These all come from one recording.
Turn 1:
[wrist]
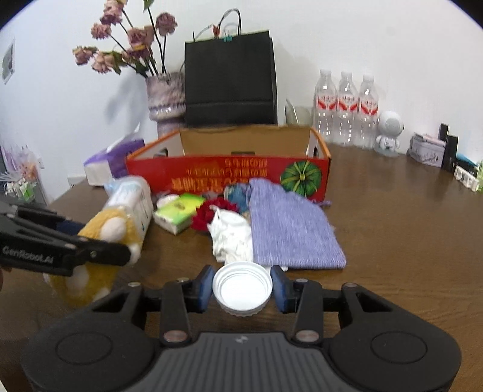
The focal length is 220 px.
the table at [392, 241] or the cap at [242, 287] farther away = The table.
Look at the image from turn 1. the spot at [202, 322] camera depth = 17 cm.
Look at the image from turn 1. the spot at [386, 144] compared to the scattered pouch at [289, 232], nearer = The scattered pouch at [289, 232].
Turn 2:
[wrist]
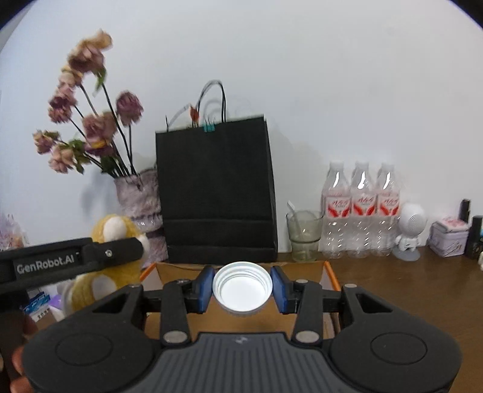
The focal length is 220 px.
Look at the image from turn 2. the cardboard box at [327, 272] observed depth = 33 cm.
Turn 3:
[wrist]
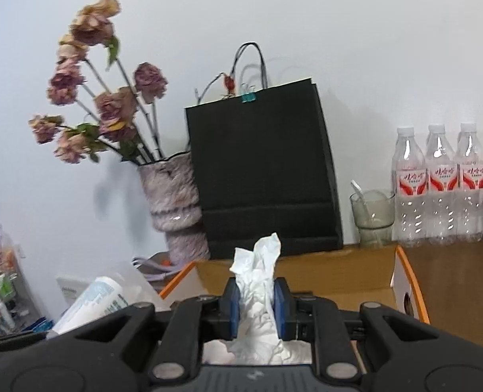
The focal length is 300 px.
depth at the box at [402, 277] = 32 cm.
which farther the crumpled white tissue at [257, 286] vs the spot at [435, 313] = The spot at [435, 313].
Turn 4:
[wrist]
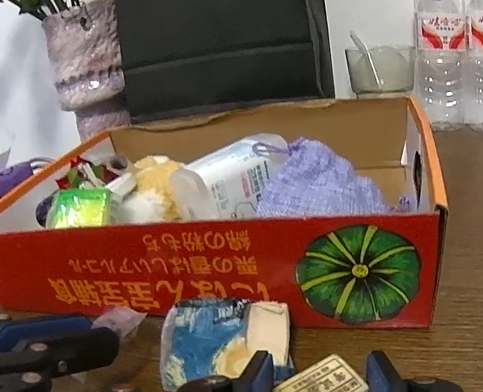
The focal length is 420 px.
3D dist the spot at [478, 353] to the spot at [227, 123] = 31 cm.
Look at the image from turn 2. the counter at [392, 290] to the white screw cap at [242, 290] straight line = 38 cm.
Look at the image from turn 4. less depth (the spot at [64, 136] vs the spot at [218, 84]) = The spot at [218, 84].
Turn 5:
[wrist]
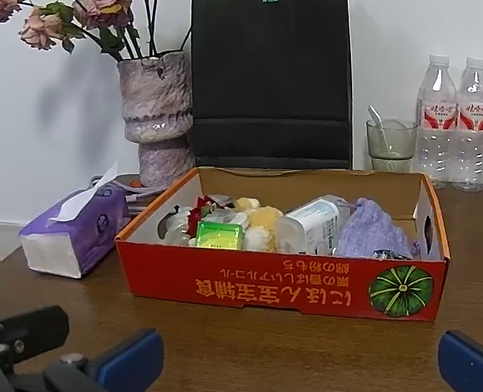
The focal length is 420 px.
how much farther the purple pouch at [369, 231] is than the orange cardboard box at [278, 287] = 6 cm.
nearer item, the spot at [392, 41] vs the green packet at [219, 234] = The green packet at [219, 234].
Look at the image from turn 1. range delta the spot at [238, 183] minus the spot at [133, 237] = 15 cm.
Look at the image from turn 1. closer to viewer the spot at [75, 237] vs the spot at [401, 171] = The spot at [75, 237].
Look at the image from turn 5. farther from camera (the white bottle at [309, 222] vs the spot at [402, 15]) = The spot at [402, 15].
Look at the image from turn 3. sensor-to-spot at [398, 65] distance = 45 cm.
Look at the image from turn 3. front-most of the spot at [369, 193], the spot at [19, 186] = The spot at [369, 193].
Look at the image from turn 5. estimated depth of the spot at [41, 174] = 99 cm.
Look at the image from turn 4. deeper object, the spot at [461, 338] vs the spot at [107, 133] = The spot at [107, 133].
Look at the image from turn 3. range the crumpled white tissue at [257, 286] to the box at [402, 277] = 28 cm.
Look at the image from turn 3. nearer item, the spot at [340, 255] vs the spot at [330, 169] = The spot at [340, 255].
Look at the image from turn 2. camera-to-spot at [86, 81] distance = 53 cm.
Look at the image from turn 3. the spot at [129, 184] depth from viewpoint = 78 cm.
